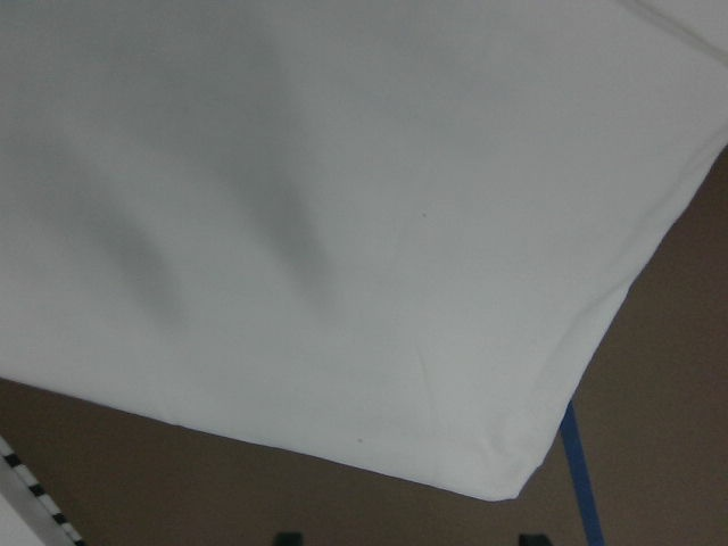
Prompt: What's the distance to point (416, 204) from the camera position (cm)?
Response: 22.7 cm

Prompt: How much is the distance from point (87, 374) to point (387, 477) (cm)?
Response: 15.6 cm

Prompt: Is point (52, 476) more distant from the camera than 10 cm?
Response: yes

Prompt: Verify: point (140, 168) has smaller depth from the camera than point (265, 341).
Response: yes

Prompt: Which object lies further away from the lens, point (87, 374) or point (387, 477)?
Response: point (387, 477)

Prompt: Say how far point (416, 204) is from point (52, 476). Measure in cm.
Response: 21.5 cm

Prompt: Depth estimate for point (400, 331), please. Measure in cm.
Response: 24.8 cm

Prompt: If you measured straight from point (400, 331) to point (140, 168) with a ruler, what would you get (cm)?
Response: 13.2 cm

